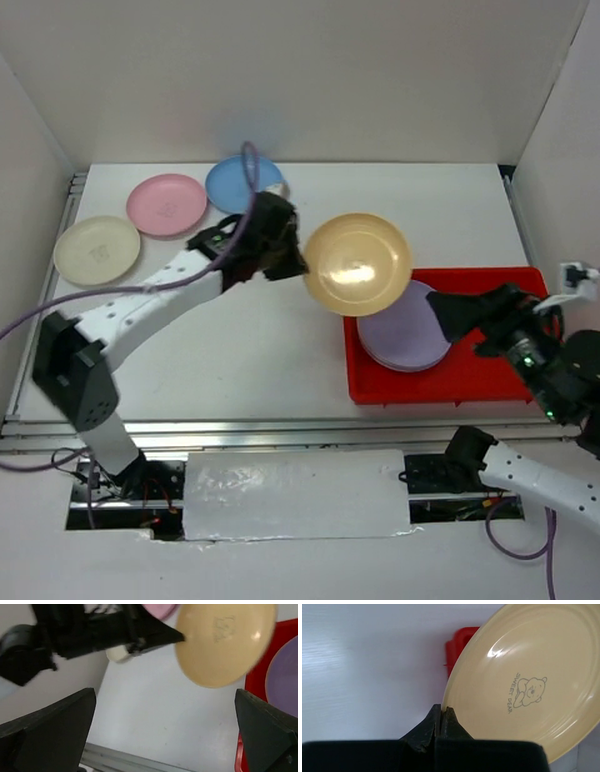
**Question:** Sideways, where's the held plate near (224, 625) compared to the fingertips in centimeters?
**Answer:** Right: 8.4cm

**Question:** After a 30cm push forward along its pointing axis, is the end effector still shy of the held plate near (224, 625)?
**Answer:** No

